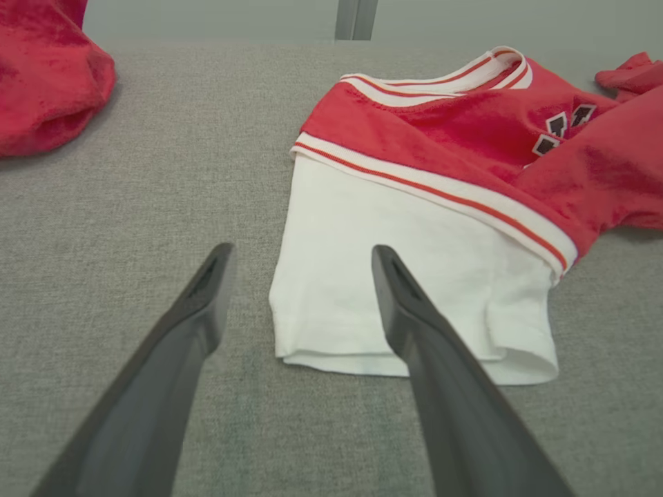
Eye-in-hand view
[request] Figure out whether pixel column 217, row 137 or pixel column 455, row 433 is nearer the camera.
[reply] pixel column 455, row 433
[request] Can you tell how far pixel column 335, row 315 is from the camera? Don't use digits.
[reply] six inches
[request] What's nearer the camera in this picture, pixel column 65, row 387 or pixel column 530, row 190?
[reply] pixel column 65, row 387
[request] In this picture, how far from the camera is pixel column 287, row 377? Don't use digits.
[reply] five inches
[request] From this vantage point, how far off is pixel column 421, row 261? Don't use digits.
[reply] seven inches
